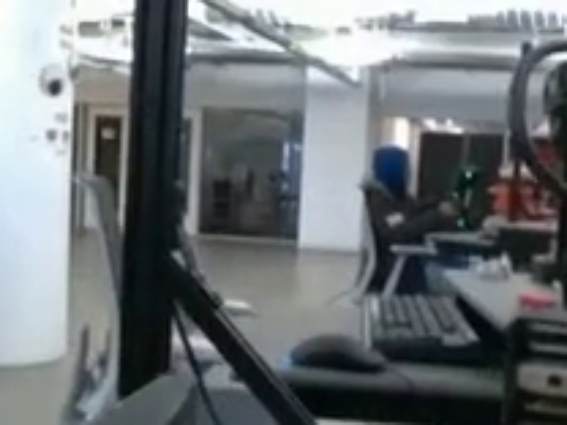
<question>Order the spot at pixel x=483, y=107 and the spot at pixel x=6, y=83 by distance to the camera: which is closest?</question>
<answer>the spot at pixel x=6, y=83</answer>
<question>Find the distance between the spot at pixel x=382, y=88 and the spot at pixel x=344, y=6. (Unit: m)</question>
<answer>about 0.53m</answer>
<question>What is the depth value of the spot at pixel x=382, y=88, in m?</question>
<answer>about 5.38m</answer>
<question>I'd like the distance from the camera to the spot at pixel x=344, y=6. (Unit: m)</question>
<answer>about 5.30m</answer>
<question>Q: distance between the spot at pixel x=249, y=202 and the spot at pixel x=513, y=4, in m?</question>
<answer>about 1.96m</answer>
